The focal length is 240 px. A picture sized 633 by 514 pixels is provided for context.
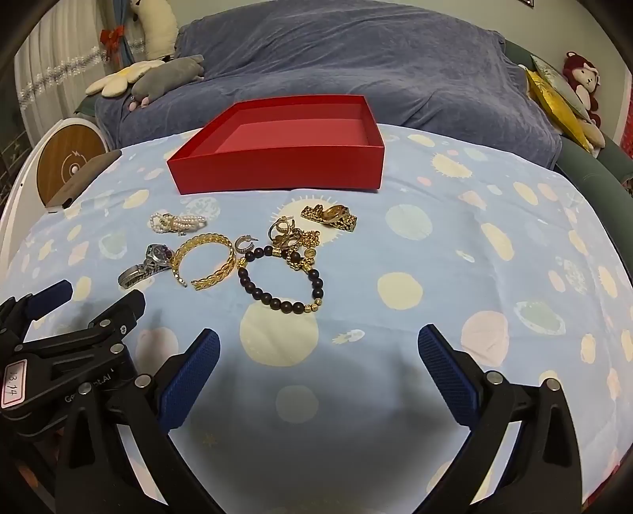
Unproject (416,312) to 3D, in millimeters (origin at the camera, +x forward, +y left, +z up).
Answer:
(157, -70, -39)

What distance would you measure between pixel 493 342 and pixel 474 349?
0.02 metres

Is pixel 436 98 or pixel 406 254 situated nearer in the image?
pixel 406 254

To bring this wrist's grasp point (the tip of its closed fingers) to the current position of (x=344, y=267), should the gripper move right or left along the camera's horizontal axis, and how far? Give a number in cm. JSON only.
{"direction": "right", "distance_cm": 2.0}

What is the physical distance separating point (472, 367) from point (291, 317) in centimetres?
11.6

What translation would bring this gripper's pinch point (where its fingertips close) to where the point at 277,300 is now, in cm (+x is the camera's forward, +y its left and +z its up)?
(3.4, 2.8, 0.7)

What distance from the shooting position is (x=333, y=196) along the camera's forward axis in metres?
0.24

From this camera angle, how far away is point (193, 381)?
78mm

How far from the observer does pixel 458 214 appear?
0.729ft

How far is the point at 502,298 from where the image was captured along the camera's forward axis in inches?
6.17

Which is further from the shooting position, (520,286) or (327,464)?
(520,286)

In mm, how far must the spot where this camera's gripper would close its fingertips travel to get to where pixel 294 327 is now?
31

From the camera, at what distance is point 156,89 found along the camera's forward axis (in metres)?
0.77

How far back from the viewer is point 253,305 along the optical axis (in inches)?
6.49

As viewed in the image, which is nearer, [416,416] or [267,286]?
[416,416]

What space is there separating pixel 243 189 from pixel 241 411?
0.22 m

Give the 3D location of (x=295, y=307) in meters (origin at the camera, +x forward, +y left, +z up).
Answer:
(0.160, 0.014, -0.034)

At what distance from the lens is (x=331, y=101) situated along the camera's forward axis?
1.208ft

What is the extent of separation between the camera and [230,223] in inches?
8.73

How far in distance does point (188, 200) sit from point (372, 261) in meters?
0.21

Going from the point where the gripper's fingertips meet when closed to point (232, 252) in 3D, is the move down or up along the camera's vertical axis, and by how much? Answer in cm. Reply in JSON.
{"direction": "up", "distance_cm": 4.0}

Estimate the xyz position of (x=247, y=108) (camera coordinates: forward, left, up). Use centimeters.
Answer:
(38.2, 13.1, 27.7)

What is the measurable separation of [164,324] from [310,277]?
11.9 centimetres

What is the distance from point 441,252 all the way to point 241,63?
1.34 meters

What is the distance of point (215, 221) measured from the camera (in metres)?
0.23

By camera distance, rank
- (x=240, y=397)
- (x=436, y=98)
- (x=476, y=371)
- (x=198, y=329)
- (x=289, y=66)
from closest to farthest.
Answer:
(x=476, y=371) → (x=240, y=397) → (x=198, y=329) → (x=436, y=98) → (x=289, y=66)

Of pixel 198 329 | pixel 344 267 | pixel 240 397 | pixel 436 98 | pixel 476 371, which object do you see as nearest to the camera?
pixel 476 371
